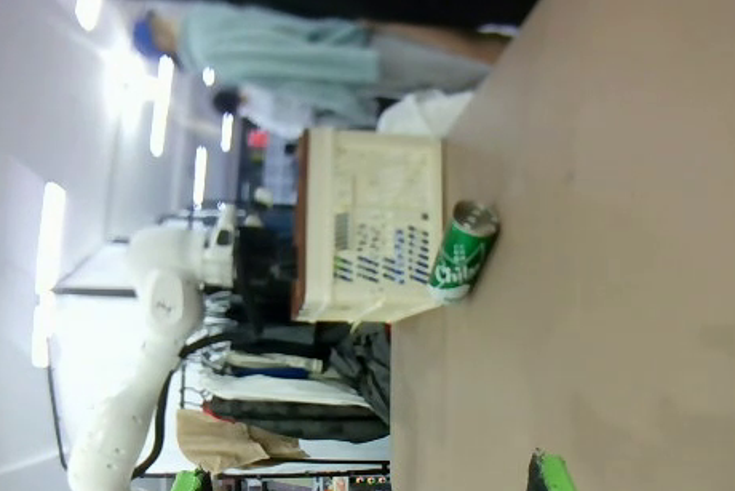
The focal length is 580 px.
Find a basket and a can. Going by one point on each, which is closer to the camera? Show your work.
Basket: pixel (373, 194), depth ≈ 81.1 cm
Can: pixel (472, 232), depth ≈ 60.9 cm
Depths: 60.9 < 81.1
Answer: can
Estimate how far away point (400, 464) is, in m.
1.09
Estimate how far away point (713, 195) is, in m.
0.28
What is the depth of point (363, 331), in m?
1.96
